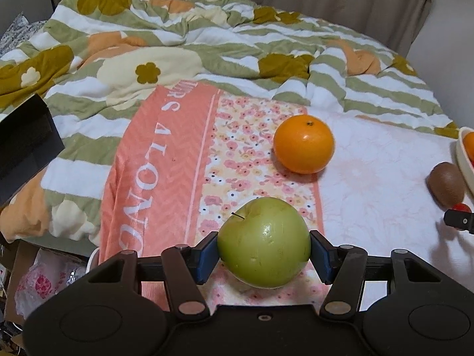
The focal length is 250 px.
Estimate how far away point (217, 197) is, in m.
0.211
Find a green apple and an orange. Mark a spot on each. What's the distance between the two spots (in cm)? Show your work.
Green apple: at (264, 243), depth ≈ 12.1 cm
Orange: at (304, 144), depth ≈ 21.3 cm
Gap in the image plane ≈ 7.1 cm
Depth gap = 21.3 - 12.1 = 9.2 cm
Straight-line distance = sqrt(gap in the image plane^2 + depth gap^2) = sqrt(7.1^2 + 9.2^2) = 11.6 cm
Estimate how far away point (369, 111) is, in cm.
66.2
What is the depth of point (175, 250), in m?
0.105
